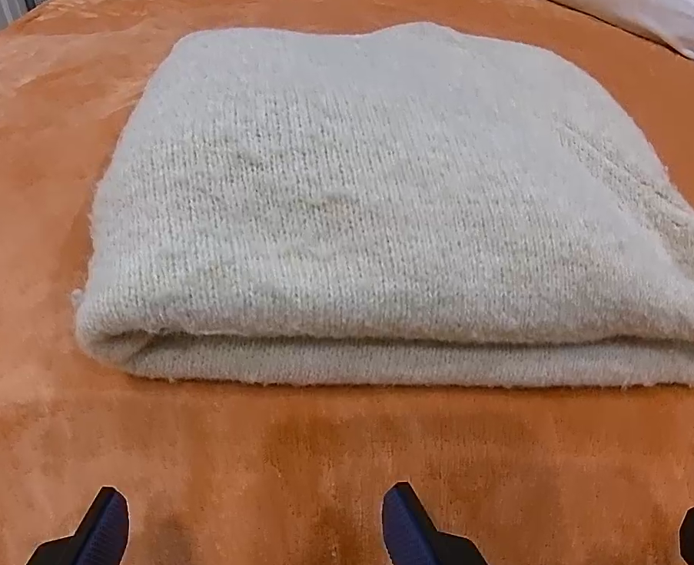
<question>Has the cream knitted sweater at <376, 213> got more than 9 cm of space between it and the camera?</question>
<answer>yes</answer>
